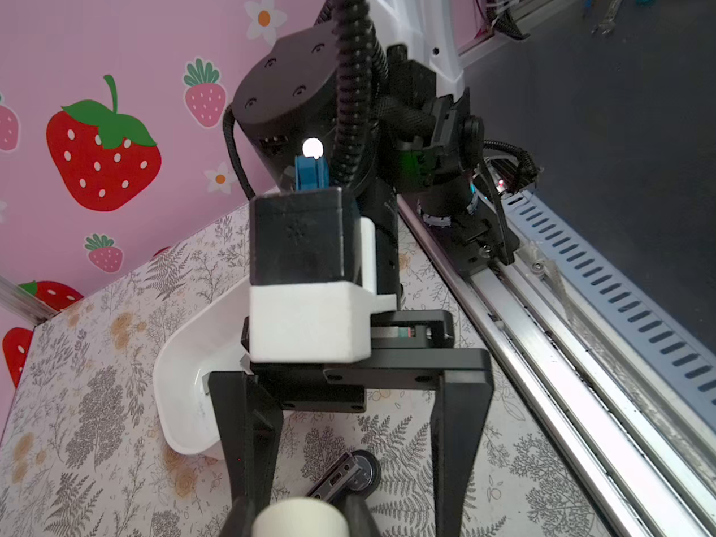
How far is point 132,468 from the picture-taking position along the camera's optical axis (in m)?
0.420

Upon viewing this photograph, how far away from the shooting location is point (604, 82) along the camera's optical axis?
563mm

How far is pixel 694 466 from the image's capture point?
29.8 centimetres

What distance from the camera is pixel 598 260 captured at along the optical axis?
0.415 m

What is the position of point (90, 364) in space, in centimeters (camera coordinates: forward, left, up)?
(55.6, 44.1, -14.8)

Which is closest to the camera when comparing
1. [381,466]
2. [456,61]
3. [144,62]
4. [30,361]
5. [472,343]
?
[381,466]

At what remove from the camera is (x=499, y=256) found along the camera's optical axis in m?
0.437

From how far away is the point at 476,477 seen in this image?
0.328 metres

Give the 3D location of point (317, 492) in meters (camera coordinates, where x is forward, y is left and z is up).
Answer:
(0.323, 0.037, -0.188)

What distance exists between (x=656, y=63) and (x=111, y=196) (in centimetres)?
82.6

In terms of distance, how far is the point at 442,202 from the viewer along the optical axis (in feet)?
1.540

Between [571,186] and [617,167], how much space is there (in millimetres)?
47

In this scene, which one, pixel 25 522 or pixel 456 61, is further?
pixel 25 522

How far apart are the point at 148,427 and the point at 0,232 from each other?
484 mm

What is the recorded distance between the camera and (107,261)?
719 millimetres

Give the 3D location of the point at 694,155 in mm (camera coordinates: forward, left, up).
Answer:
(456, -339, 106)

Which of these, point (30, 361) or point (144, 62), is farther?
point (30, 361)

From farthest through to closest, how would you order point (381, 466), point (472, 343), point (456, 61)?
point (472, 343), point (456, 61), point (381, 466)

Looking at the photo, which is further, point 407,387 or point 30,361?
point 30,361

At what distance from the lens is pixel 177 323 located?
0.550 m

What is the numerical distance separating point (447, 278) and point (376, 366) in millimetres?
307

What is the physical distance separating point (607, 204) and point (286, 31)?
1.596 feet

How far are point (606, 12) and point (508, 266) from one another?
45.0 centimetres
